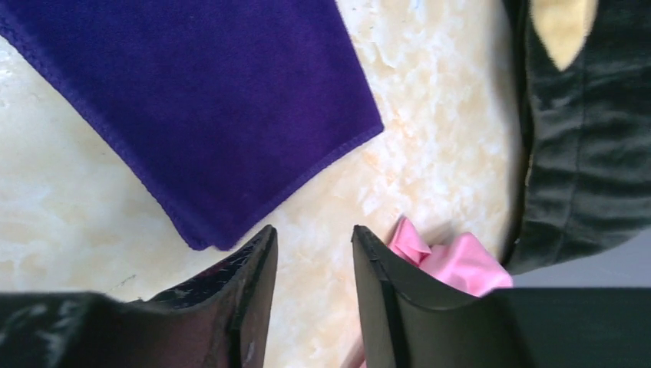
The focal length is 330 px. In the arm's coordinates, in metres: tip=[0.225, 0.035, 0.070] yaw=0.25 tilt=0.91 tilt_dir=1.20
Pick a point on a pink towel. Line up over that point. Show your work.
Pink towel: pixel (460, 264)
Going straight down, the gripper lands at: (260, 207)
Offset right in the picture ~ 0.166 m
Offset up in the picture ~ -0.067 m
Picture right, in the arm's axes = (cos(yaw), sin(yaw)) = (cos(0.25), sin(0.25)) = (0.969, 0.247)
Picture up, in the arm's axes = (-sin(yaw), cos(yaw)) = (-0.247, 0.969)
Move = offset right * picture right + offset up * picture up = 0.166 * (0.969, 0.247) + (-0.067) * (-0.247, 0.969) = (0.177, -0.024) m
Target = tip + move = (0.225, 0.035) + (0.177, -0.024) = (0.402, 0.011) m
Length of the move = sqrt(0.177**2 + (-0.024)**2) = 0.179 m
Lined up before moving (within 0.02 m)? 0.179 >= 0.02, so no
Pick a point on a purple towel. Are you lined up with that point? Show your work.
Purple towel: pixel (216, 84)
Going straight down, the gripper lands at: (260, 207)
Offset right in the picture ~ -0.023 m
Offset up in the picture ~ 0.067 m
Picture right, in the arm's axes = (cos(yaw), sin(yaw)) = (cos(0.25), sin(0.25)) = (0.969, 0.247)
Picture up, in the arm's axes = (-sin(yaw), cos(yaw)) = (-0.247, 0.969)
Move = offset right * picture right + offset up * picture up = -0.023 * (0.969, 0.247) + 0.067 * (-0.247, 0.969) = (-0.039, 0.059) m
Target = tip + move = (0.225, 0.035) + (-0.039, 0.059) = (0.186, 0.094) m
Length of the move = sqrt((-0.039)**2 + 0.059**2) = 0.071 m
Lined up (within 0.02 m)? 0.071 >= 0.02, so no
